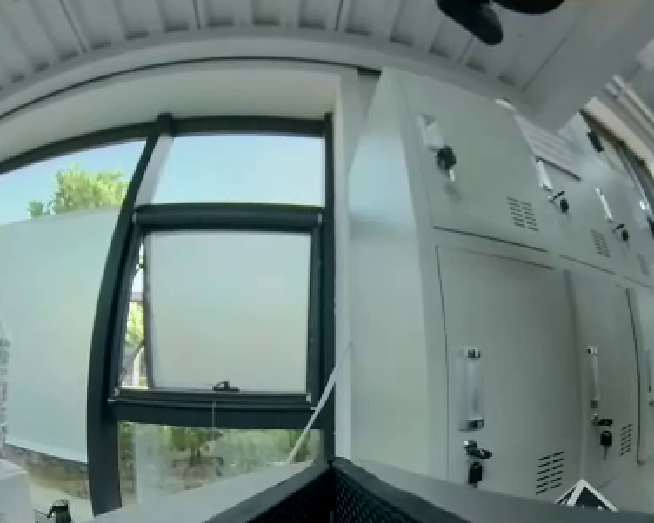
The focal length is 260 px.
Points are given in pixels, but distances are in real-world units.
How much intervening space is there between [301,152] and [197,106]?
643 mm

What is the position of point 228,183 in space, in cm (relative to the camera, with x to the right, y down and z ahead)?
(-48.5, -40.8, 130.5)

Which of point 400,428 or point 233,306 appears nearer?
point 400,428

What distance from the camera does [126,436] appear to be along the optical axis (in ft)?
2.510

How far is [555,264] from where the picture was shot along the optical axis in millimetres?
403

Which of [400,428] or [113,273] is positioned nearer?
[400,428]

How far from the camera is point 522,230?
16.42 inches

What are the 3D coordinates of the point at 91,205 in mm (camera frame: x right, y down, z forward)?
(-1212, -363, 1134)

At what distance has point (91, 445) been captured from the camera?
0.621m

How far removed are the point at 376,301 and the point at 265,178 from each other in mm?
1047

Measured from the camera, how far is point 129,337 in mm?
943

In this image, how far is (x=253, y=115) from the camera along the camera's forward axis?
1.457m

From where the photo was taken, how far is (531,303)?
356 millimetres

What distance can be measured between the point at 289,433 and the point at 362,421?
21.35 inches

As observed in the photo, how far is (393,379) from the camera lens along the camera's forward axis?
0.384 metres

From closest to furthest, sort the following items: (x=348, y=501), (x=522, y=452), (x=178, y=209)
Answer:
(x=348, y=501) → (x=522, y=452) → (x=178, y=209)

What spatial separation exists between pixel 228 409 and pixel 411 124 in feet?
3.213

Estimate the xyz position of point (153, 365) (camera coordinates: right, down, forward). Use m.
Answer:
(-0.772, 0.425, 0.965)

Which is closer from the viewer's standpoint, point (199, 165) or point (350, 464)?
point (350, 464)

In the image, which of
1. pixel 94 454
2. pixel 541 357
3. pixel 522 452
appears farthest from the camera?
pixel 94 454

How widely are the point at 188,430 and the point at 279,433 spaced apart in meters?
0.386

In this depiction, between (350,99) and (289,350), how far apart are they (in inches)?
45.38

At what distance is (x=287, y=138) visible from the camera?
1475 mm
